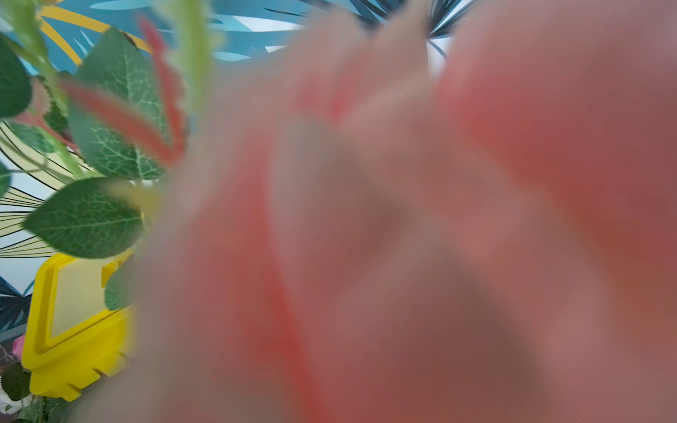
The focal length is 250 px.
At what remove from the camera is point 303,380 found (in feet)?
0.27

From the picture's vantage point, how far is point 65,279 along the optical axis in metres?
0.31

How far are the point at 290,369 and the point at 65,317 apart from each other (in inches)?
14.41

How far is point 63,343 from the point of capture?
0.878 ft

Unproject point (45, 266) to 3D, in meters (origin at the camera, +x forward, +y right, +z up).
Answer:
(0.325, -0.386, -0.068)

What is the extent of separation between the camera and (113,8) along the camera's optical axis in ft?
0.84

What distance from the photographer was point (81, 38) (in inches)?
10.30

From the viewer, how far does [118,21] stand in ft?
0.86

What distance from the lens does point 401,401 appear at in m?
0.07

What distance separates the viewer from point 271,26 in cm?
31.4

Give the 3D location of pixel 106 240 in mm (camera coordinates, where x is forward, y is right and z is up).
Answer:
(101, -94, -11)

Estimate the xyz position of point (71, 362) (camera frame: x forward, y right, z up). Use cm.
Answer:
(27.0, -29.2, -15.5)

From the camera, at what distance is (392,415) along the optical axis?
0.236ft
